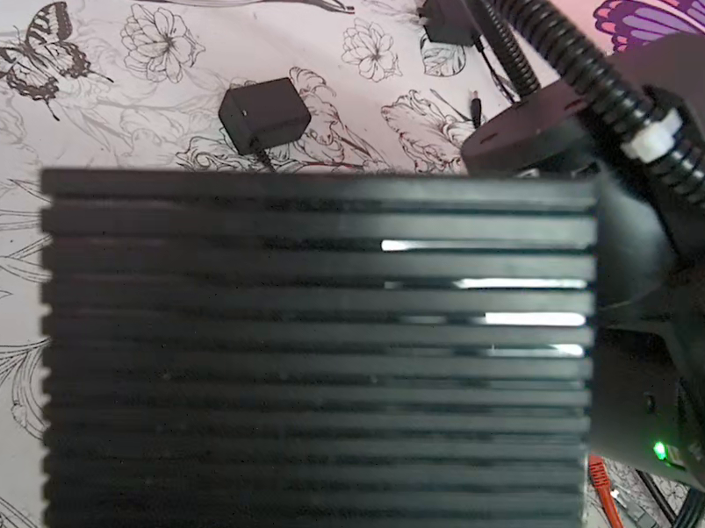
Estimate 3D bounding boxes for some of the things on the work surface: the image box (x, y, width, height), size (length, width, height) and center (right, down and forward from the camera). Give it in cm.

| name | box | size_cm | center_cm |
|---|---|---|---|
| black power adapter | [219, 78, 93, 78] | [4.9, 3.9, 2.4] | [-5.9, -8.8, 38.4] |

